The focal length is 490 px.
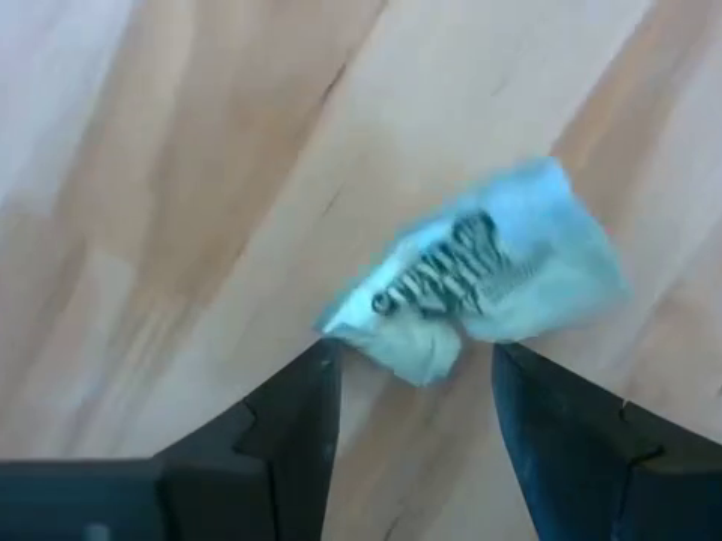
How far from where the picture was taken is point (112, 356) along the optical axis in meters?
0.11

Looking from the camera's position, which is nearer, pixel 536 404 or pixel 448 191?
pixel 536 404

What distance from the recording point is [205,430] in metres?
0.07

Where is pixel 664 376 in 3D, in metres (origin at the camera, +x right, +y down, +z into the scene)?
(0.079, 0.028, 0.124)

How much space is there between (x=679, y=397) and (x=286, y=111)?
123 millimetres

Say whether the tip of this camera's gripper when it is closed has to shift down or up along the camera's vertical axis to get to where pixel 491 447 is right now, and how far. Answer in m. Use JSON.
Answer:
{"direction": "down", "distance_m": 0.025}

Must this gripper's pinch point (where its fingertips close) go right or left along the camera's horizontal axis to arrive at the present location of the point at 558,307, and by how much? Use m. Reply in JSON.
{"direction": "right", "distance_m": 0.032}

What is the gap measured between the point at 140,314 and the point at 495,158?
0.08m

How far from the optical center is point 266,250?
0.10m

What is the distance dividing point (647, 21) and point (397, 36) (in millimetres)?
55

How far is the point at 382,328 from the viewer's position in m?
0.10

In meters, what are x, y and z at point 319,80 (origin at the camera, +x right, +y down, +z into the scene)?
(-0.008, -0.038, 0.099)

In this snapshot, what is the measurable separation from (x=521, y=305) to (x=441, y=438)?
1.55 inches

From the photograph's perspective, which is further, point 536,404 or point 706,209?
point 706,209

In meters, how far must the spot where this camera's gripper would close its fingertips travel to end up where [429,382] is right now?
0.006

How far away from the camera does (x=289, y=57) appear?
0.318ft

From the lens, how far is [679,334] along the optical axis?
0.399ft

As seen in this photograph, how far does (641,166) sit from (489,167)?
0.04 m

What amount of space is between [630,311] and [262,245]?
3.56 inches

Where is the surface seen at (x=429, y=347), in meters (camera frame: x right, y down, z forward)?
(0.015, 0.017, 0.108)

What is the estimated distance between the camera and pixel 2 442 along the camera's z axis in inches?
4.24

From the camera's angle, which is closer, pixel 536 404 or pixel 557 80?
pixel 536 404

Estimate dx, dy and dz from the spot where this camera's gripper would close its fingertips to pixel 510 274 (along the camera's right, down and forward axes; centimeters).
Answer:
(1.9, -1.9, -0.4)

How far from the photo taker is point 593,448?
0.07 meters

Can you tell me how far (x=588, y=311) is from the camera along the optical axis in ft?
0.36
